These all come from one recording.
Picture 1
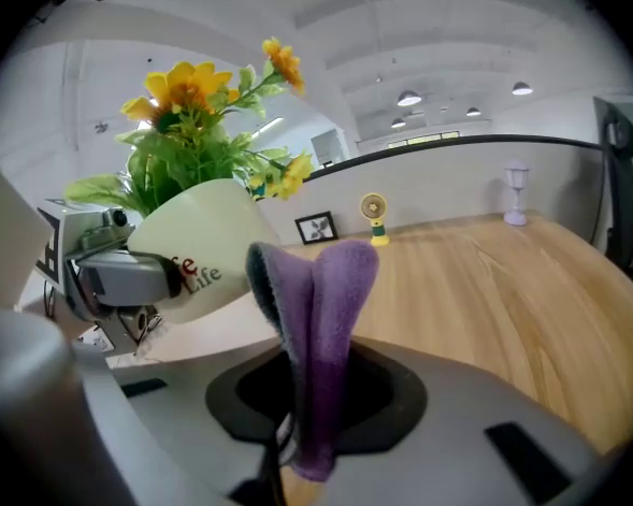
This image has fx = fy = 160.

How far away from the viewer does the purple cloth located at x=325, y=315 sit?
80 mm
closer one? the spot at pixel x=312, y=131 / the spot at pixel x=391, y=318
the spot at pixel x=391, y=318
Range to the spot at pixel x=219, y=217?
85 mm
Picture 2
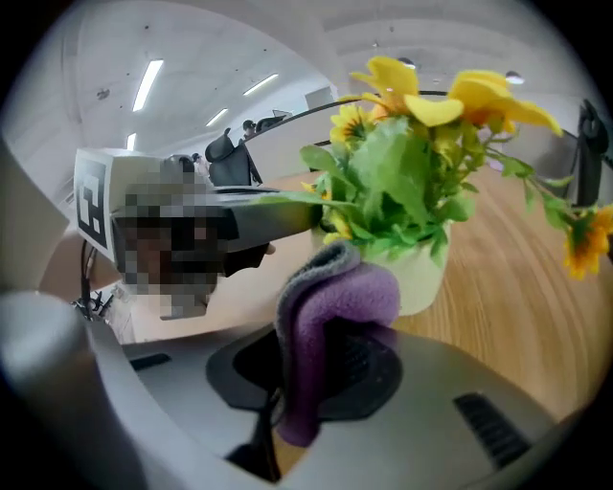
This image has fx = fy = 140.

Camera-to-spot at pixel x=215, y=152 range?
831 mm
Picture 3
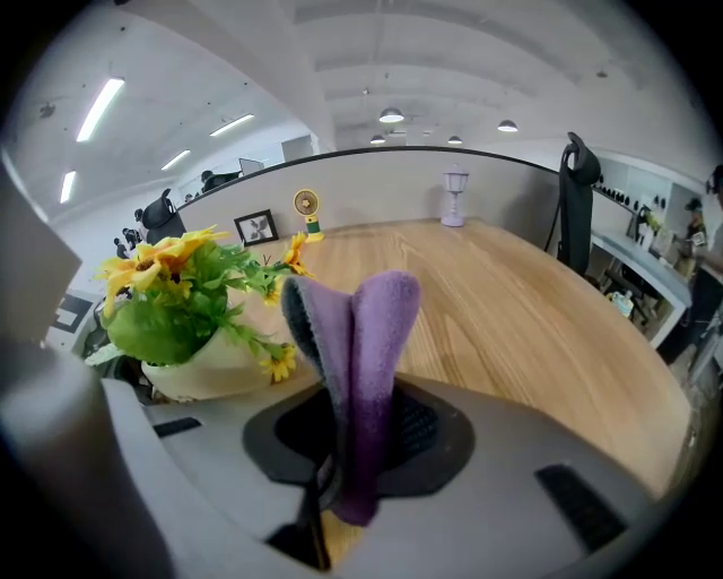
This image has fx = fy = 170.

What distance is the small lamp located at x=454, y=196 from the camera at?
455 mm
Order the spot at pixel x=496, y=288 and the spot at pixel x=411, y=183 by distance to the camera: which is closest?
the spot at pixel x=496, y=288
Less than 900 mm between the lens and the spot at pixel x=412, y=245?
yes
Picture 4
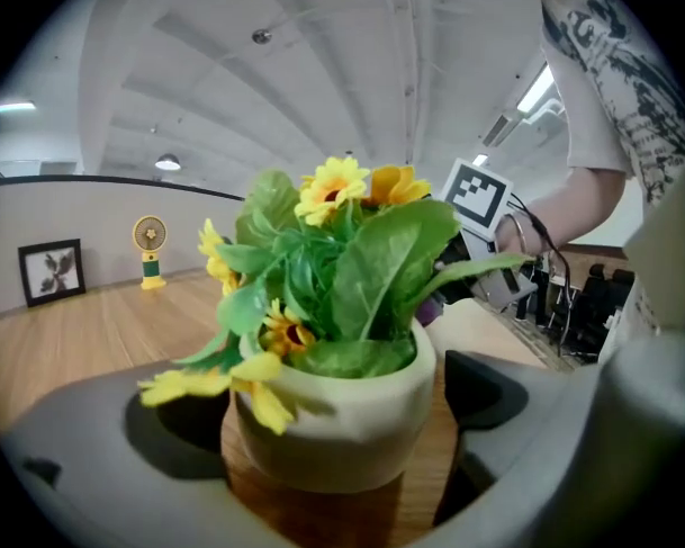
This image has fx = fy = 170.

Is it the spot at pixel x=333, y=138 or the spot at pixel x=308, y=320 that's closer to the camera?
the spot at pixel x=308, y=320
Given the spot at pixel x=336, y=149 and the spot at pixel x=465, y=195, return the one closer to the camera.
the spot at pixel x=465, y=195
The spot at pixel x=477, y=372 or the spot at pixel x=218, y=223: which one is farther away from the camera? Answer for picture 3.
the spot at pixel x=218, y=223
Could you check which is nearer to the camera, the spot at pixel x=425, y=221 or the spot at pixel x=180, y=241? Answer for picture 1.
the spot at pixel x=180, y=241
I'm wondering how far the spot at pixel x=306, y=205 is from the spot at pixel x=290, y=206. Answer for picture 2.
11 mm
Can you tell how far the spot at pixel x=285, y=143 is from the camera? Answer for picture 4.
3926 mm
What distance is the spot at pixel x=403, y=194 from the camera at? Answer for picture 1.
476 mm
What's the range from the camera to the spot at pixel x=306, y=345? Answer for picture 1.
80 mm
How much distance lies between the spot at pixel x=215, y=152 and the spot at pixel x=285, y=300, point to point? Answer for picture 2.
1187 mm
